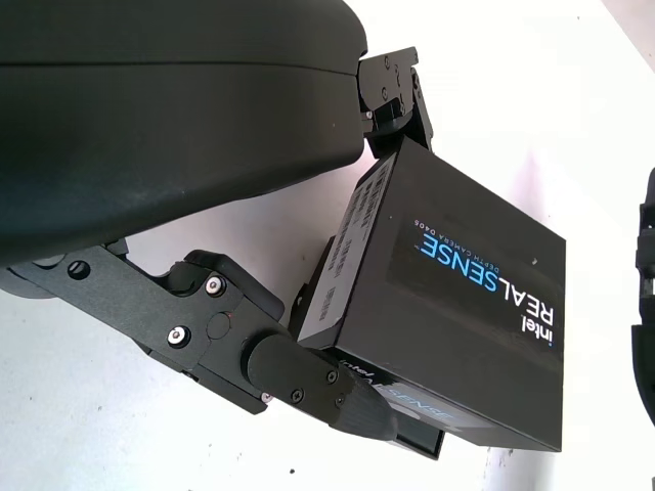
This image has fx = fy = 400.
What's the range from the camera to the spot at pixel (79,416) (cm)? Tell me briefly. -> 14.5 centimeters, roughly.
